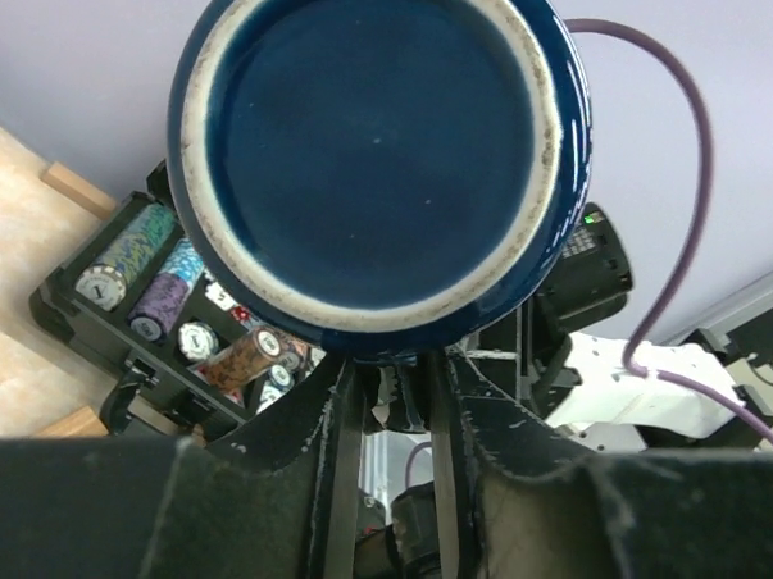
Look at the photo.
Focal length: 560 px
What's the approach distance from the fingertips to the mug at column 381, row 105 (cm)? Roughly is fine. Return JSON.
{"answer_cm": 1}
